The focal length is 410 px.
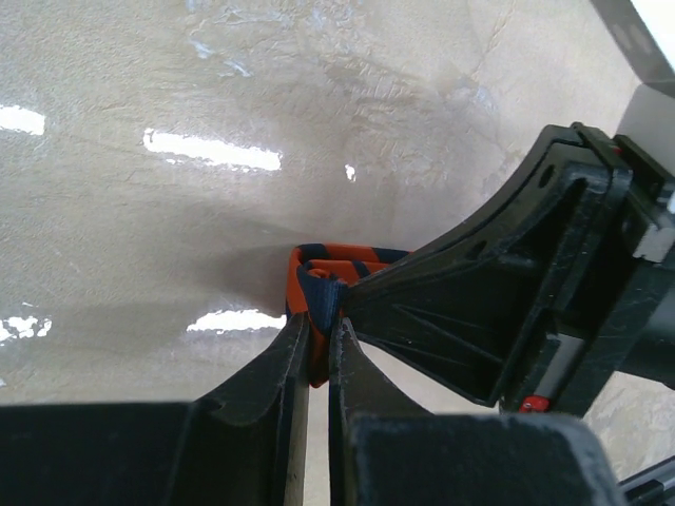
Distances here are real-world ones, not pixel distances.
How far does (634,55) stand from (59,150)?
0.202 m

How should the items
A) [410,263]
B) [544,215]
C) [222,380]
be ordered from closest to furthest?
[544,215] < [410,263] < [222,380]

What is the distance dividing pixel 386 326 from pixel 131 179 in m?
0.123

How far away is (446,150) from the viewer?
253 mm

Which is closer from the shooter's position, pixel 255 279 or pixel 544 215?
pixel 544 215

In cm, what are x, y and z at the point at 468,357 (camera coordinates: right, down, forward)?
(5.0, 4.1, 16.6)

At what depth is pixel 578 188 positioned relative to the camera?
115 mm

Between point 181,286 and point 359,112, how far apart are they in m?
0.125

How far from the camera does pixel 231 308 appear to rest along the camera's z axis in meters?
0.198

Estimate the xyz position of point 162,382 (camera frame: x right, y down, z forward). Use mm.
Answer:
(-83, 57, 187)

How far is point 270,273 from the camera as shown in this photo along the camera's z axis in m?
0.206

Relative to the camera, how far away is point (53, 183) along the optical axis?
6.11 inches

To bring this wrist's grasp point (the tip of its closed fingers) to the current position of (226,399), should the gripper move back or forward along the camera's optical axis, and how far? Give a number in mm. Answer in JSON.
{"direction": "back", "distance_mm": 72}

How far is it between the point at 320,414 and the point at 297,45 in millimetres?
195

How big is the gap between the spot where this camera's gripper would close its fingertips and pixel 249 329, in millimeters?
69

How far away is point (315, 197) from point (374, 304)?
0.069m

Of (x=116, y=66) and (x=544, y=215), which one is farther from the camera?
(x=116, y=66)

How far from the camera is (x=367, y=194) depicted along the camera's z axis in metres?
0.228

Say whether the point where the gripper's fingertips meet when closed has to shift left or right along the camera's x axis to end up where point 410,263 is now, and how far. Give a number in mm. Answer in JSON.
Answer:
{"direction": "right", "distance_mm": 35}

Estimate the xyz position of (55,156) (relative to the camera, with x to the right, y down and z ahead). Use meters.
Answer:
(-0.110, -0.038, 0.154)

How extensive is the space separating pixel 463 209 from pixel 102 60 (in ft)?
0.683

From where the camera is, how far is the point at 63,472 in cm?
3.0

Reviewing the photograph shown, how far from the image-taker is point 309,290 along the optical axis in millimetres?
136

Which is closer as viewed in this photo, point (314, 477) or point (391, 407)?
point (391, 407)

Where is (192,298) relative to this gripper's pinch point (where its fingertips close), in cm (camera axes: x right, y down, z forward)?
(-6.1, -0.5, 4.0)

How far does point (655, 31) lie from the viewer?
112 mm

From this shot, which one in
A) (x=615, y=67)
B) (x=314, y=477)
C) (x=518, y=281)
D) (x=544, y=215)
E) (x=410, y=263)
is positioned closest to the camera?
(x=544, y=215)
